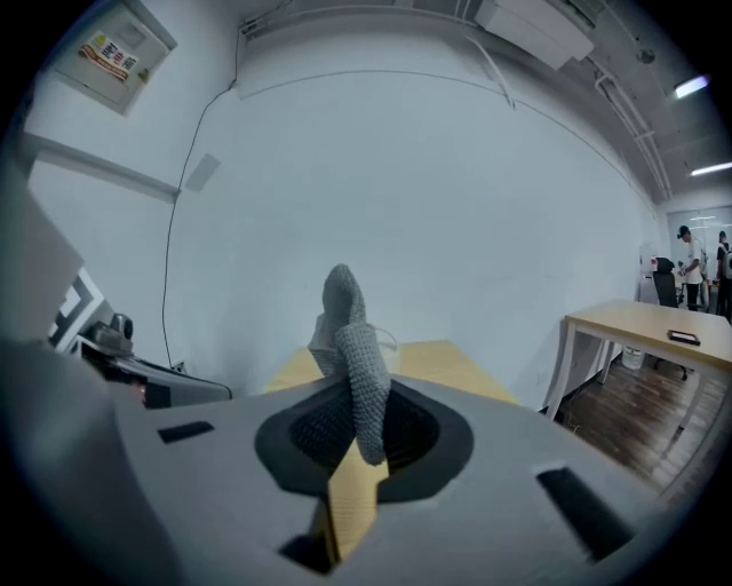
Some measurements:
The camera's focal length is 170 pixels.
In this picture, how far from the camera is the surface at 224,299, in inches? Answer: 25.1 inches
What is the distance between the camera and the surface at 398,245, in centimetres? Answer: 61.8 centimetres
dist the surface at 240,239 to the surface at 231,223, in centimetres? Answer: 9.6 centimetres
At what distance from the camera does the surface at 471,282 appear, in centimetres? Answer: 62.5 centimetres
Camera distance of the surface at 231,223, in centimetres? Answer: 60.9 centimetres
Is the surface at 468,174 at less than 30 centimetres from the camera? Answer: no
